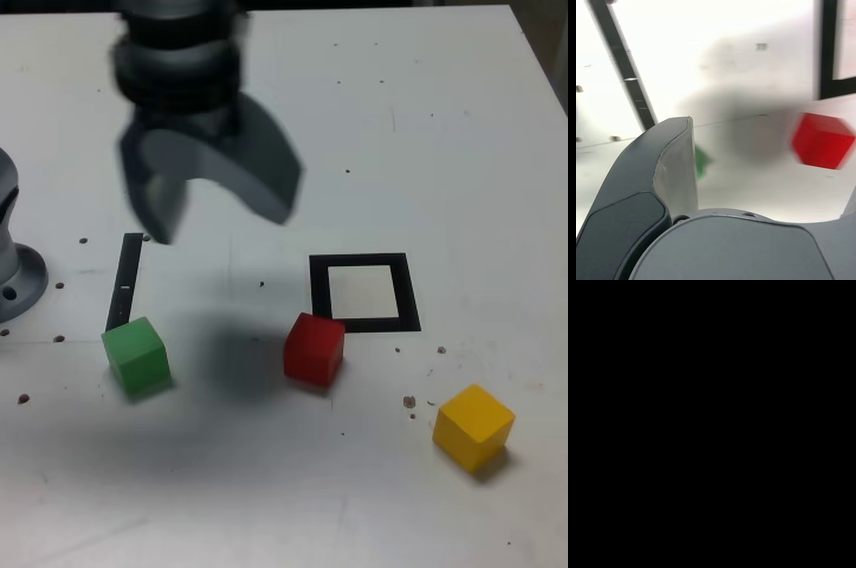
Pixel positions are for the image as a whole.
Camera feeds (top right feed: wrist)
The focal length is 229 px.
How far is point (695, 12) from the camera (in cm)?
19.8
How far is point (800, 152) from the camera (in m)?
0.231
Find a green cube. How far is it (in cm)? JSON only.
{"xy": [702, 162], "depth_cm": 28.6}
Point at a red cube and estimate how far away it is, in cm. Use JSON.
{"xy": [823, 141], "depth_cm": 20.8}
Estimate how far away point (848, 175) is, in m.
0.277
